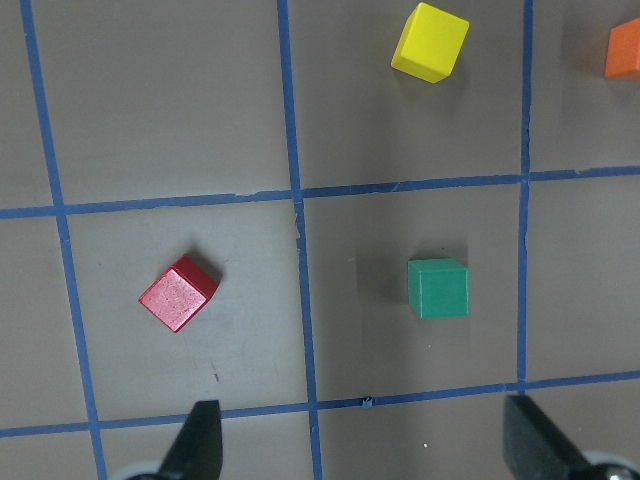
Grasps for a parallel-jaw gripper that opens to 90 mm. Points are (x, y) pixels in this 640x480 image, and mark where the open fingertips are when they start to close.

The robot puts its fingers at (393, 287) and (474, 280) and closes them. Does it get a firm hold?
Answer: Yes

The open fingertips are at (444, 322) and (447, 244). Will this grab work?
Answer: Yes

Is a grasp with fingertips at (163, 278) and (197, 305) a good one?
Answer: No

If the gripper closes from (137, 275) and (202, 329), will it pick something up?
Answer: Yes

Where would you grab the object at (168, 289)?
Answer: [[154, 319], [206, 260]]

